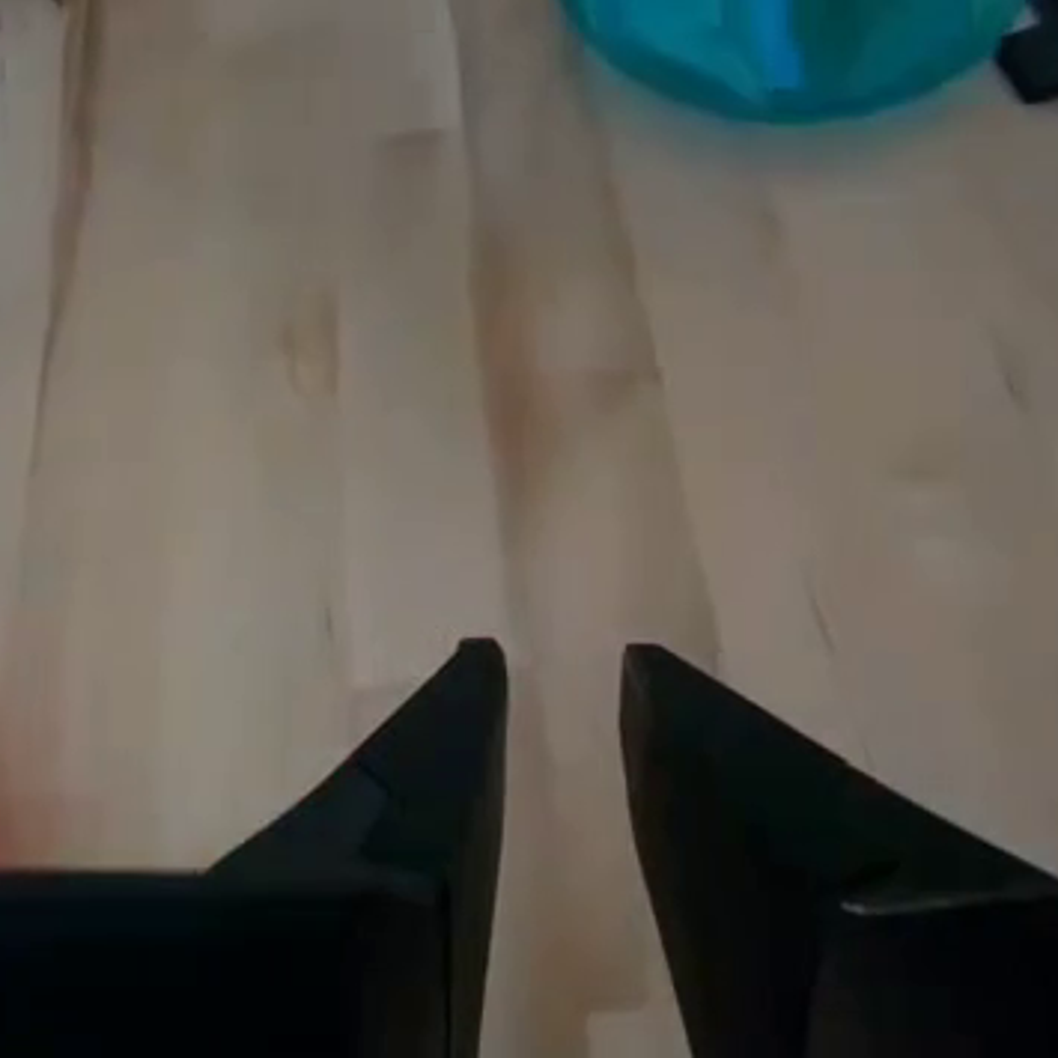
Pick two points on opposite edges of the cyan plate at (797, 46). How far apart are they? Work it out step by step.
Real size ≈ 13.2 cm
Edge pixels: (597, 55), (993, 55)
Apparent size = 993 - 597 = 396 px
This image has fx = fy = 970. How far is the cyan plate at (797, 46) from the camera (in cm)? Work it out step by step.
Depth = focal length · real size / apparent size = 970 · 13.2 / 396 = 32.3 cm
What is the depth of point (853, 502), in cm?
25.6
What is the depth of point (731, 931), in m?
0.07
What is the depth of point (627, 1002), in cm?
20.7
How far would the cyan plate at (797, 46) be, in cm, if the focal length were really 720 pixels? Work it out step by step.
Depth = focal length · real size / apparent size = 720 · 13.2 / 396 = 24.0 cm
